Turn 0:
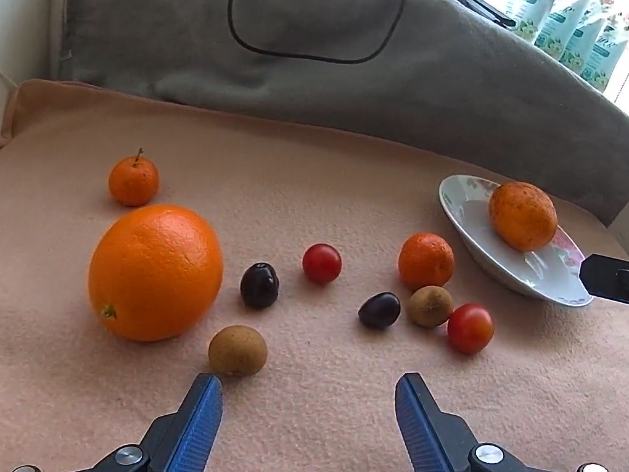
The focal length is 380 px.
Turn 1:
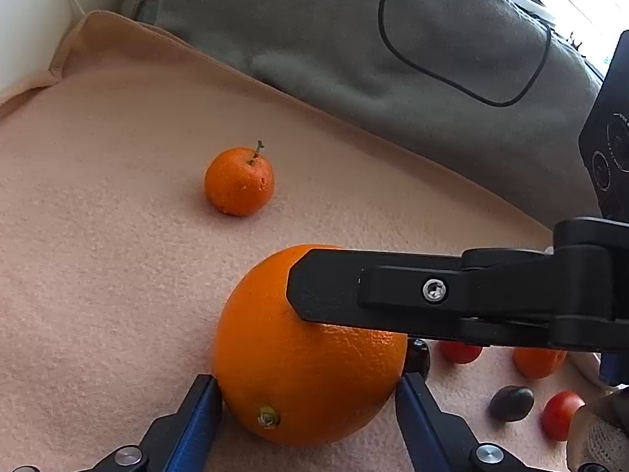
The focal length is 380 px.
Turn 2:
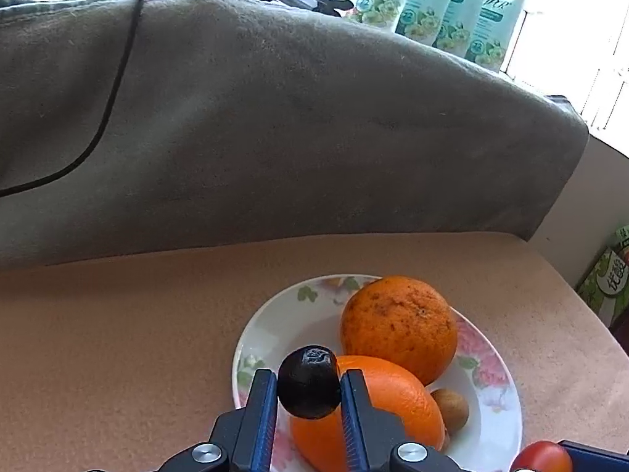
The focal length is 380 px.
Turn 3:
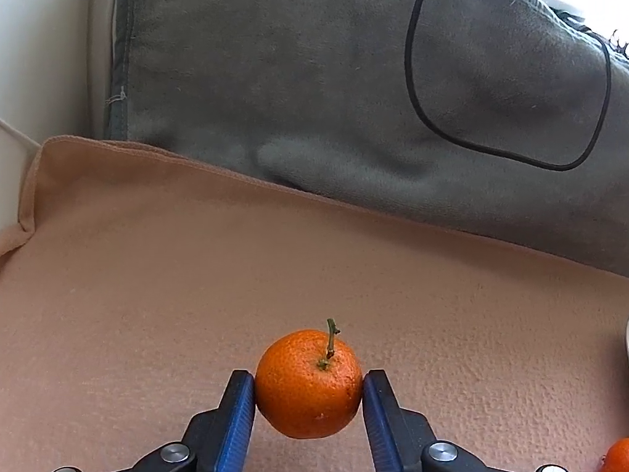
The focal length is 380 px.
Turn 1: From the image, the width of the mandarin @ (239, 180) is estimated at 3.7 cm.
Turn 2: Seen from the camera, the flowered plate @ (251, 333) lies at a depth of 21.3 cm.
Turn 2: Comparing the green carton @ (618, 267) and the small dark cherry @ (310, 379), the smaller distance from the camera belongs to the small dark cherry.
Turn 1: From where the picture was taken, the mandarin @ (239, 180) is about 18.1 cm away.
